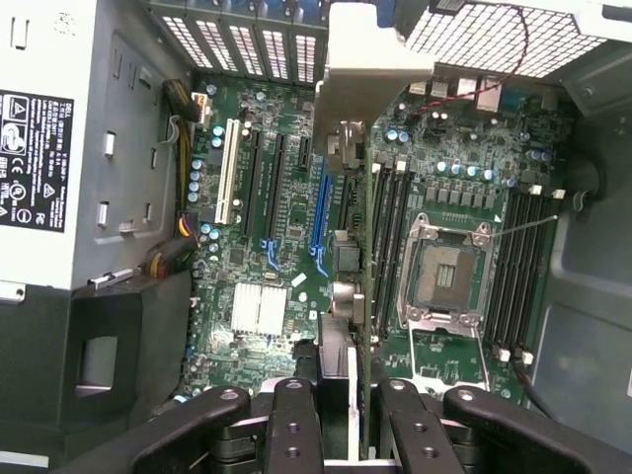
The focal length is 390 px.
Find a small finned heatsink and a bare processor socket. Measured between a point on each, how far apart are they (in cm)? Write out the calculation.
Small finned heatsink: pixel (260, 308), depth: about 33.4 cm
Bare processor socket: pixel (444, 272), depth: about 33.9 cm
Difference in the image plane: about 16.3 cm
Depth difference = 33.9 - 33.4 = 0.5 cm
Straight-line distance = sqrt(difference in the image plane^2 + depth difference^2) = sqrt(16.3^2 + 0.5^2) = 16.3 cm
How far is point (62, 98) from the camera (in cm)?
18.4
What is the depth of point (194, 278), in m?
0.34
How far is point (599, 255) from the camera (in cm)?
29.1
